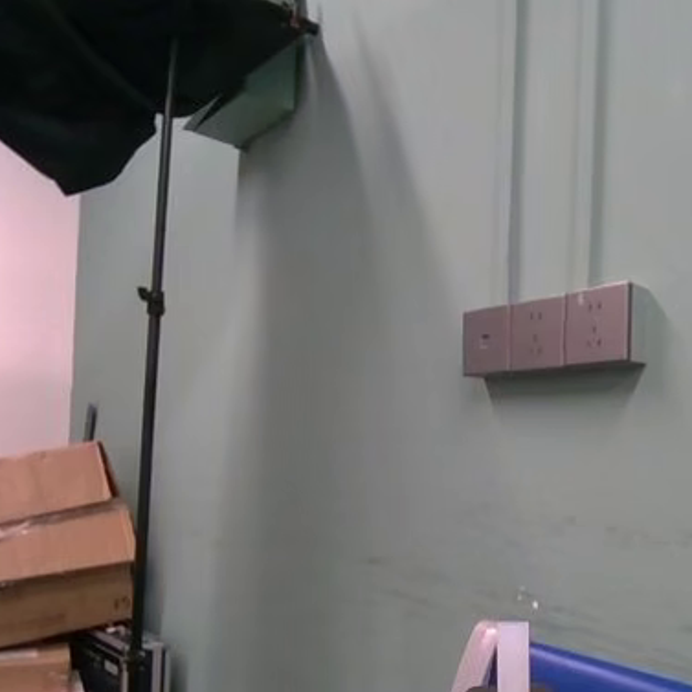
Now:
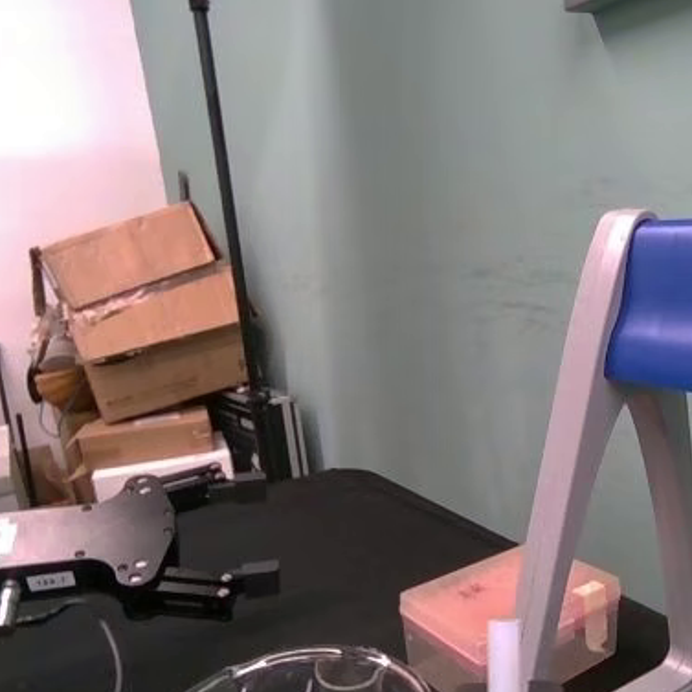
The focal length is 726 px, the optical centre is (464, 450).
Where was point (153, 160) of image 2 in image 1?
[64, 391]
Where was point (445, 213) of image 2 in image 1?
[345, 502]
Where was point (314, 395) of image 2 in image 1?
[189, 640]
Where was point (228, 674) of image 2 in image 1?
out of view
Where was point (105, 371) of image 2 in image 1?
out of view
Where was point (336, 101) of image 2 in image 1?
[259, 387]
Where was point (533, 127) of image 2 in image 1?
[430, 450]
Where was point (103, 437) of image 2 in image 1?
out of view
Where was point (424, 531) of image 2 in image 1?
out of view
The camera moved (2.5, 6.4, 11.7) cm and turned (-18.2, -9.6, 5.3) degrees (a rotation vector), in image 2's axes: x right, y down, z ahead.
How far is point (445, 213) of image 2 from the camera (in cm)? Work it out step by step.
Same point in image 1: (345, 502)
Lens distortion: small
Without the rotation = (345, 502) rotated by (18.2, 9.6, -5.3) degrees = (462, 274)
Parallax in y = 274 − 213 = 61 px
Pixels from centre = 274 − 450 = -176 px
Depth = (focal length × move down − pixels from centre × move ahead) ÷ parallax = (726 × 6.4 − (-176) × 11.7) ÷ 61 = (4646.4 − (-2059.2)) ÷ 61 = 6705.6 ÷ 61 = 109.9 cm
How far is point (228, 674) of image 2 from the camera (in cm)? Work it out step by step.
Same point in image 1: out of view, so can't triangulate
Depth by eye ≈ 26.9 cm
